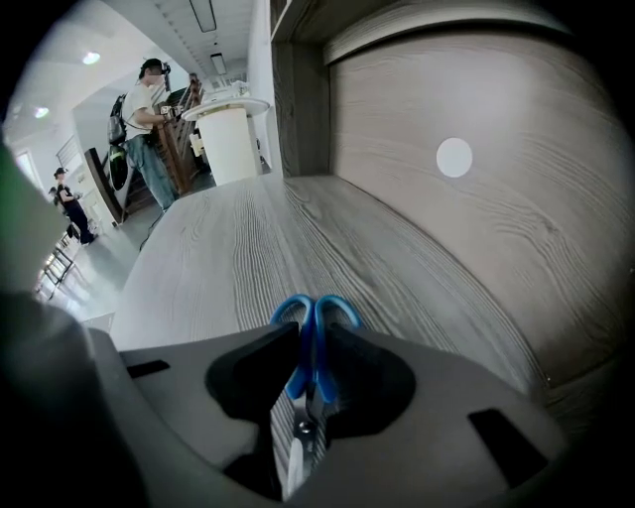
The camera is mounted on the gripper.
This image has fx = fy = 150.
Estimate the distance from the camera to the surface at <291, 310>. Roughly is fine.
5 in
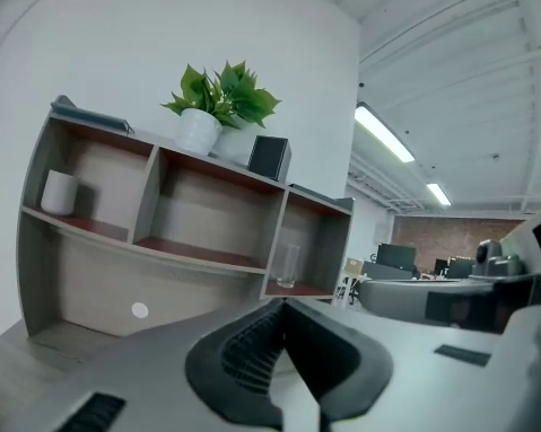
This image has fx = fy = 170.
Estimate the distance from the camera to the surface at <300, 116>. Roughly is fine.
23 in
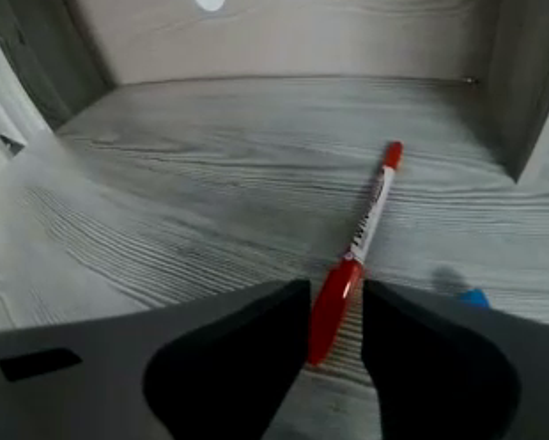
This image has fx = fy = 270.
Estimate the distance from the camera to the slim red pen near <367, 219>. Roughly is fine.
5 in
